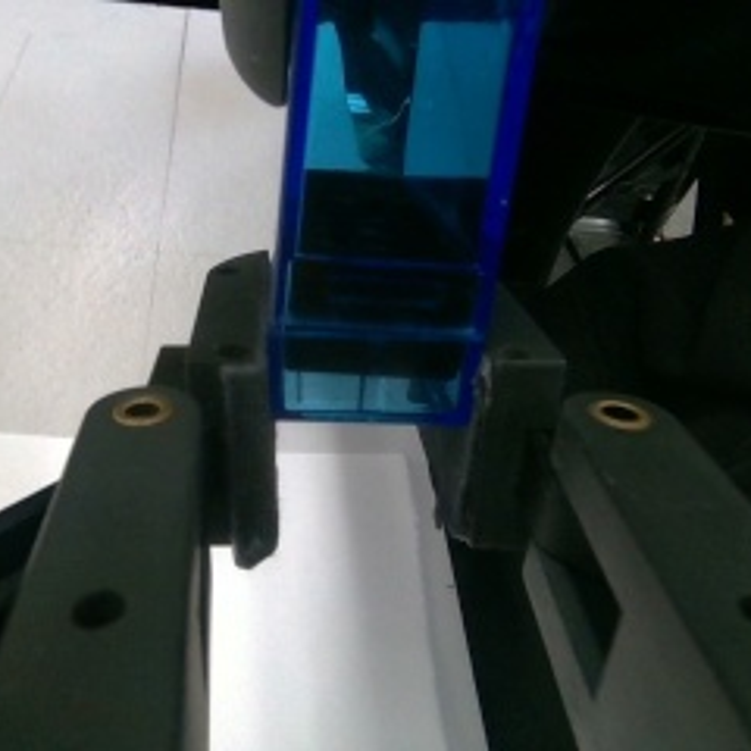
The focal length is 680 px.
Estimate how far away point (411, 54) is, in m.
0.077
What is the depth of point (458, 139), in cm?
8.1
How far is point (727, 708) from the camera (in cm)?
4.6
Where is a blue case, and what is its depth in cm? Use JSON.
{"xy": [411, 67], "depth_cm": 7.8}
